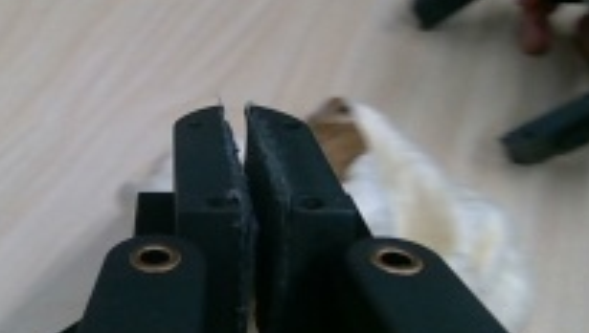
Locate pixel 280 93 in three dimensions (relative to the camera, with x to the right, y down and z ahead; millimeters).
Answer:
(-7, -34, 288)

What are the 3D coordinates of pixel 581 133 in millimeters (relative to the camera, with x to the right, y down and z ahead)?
(113, -14, 274)

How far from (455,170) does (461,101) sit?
0.046 m

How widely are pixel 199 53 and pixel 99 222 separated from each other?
10.6 cm

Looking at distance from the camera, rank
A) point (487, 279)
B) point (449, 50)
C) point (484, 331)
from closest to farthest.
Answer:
point (484, 331) < point (487, 279) < point (449, 50)

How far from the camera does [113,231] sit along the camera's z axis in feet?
0.723

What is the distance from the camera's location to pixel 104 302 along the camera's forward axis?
0.209 ft

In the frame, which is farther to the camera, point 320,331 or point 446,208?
point 446,208

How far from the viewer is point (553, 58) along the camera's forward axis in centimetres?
35.7

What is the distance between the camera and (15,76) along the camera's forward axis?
254 millimetres

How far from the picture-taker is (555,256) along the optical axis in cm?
26.9

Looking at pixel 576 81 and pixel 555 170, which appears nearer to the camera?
pixel 555 170

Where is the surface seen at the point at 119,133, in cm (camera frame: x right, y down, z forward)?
(-7.2, -1.3, 24.9)

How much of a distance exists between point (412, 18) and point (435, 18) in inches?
0.63

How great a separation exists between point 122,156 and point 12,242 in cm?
5.6

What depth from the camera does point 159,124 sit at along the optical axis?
0.847 ft

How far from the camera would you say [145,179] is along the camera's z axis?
23.9 cm

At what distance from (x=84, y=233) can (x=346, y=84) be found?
146 millimetres

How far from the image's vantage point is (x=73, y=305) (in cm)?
20.0

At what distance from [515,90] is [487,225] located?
0.142 m

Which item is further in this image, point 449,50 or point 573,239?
point 449,50

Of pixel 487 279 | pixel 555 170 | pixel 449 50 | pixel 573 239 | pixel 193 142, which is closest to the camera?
pixel 193 142

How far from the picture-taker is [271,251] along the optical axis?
86mm
